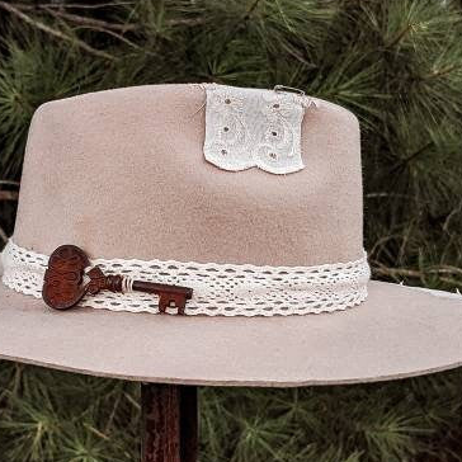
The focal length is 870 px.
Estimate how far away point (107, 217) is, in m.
0.458
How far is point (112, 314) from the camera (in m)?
0.455
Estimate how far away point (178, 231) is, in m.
0.449
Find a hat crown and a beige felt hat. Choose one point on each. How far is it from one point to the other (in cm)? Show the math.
Hat crown: pixel (179, 192), depth ≈ 44.9 cm
Beige felt hat: pixel (188, 253), depth ≈ 45.1 cm
Gap in the image plane ≈ 3.2 cm
Depth gap = 45.1 - 44.9 = 0.2 cm
Total distance = √(gap in the image plane² + depth gap²) = √(3.2² + 0.2²) = 3.2 cm
